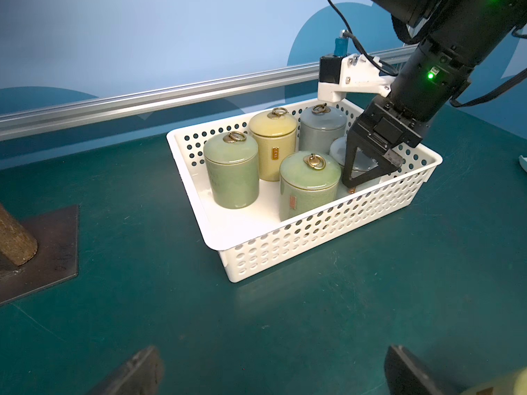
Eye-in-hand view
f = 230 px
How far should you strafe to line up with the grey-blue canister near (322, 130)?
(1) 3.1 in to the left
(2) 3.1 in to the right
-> (2)
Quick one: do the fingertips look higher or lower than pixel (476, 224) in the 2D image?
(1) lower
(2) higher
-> (1)
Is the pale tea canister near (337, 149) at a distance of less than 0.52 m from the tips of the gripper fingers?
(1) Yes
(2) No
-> (1)
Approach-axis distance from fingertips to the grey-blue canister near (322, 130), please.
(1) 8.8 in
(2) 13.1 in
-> (2)
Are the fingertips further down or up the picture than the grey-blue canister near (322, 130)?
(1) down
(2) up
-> (1)
